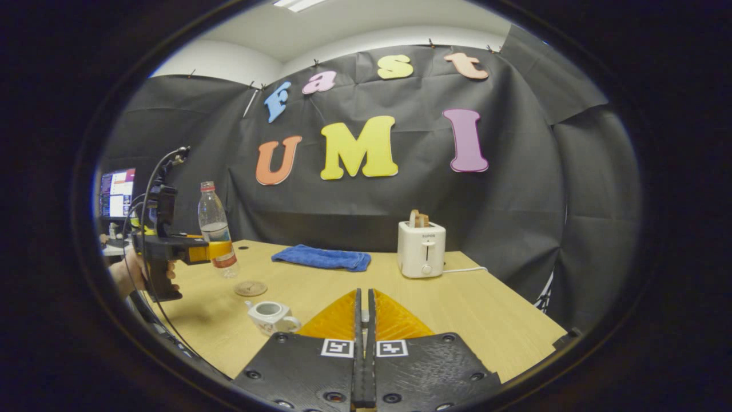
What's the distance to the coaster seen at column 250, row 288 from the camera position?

The range from the camera to the coaster seen at column 250, row 288 is 373 mm.

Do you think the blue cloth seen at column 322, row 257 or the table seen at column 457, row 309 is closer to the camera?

For the blue cloth seen at column 322, row 257 versus the table seen at column 457, row 309, closer to the camera is the table.

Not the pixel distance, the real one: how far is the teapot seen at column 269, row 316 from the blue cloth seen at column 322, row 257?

The straight-line distance between the teapot seen at column 269, row 316 and the blue cloth seen at column 322, row 257 is 455 mm.

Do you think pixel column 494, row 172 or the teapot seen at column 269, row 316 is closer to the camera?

Checking pixel column 494, row 172 against the teapot seen at column 269, row 316, the one with less depth is the teapot seen at column 269, row 316.

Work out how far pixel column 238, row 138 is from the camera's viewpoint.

As far as I can tell, pixel column 238, row 138 is 1026 mm from the camera.

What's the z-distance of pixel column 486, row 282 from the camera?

As far as I can tell, pixel column 486, row 282 is 394 mm from the camera.

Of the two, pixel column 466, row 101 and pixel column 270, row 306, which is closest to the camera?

Between pixel column 270, row 306 and pixel column 466, row 101, the nearer to the camera turns out to be pixel column 270, row 306.

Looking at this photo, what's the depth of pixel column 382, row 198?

From the lens, pixel column 382, row 198 is about 735 mm away.

